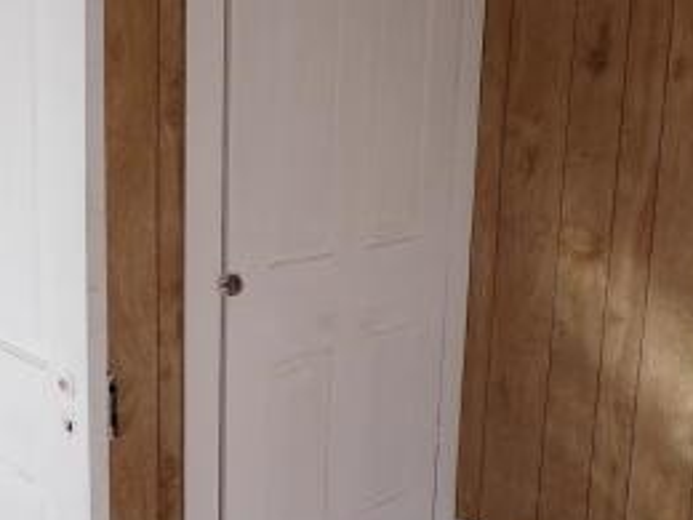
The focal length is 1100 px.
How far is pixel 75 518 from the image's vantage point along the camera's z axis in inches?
70.6

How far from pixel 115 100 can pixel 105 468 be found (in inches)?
26.6

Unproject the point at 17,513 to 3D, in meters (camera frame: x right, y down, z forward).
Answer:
(-0.59, 0.46, 1.97)

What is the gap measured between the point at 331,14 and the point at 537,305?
915 millimetres

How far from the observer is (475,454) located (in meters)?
2.98

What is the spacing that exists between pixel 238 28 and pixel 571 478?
1.41 metres

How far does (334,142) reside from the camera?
96.8 inches

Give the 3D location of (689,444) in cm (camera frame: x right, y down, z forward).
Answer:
(80, 43, 257)

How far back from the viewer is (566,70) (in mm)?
2663

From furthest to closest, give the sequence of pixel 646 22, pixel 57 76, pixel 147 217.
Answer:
pixel 646 22
pixel 147 217
pixel 57 76

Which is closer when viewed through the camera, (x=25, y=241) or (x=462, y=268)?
(x=25, y=241)

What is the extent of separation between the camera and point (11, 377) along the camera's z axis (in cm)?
190

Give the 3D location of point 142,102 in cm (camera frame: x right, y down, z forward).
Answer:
(-38, -29, 206)

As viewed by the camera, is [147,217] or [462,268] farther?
[462,268]

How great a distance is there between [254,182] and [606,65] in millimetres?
899

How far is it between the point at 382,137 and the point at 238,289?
540mm

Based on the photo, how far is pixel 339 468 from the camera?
2653mm

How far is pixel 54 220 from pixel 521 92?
1.40 m

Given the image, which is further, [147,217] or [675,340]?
[675,340]

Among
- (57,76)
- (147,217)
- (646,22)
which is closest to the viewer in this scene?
(57,76)

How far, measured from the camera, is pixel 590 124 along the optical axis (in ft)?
8.65

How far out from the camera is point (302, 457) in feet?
8.35

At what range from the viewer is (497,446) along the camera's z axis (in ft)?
9.61
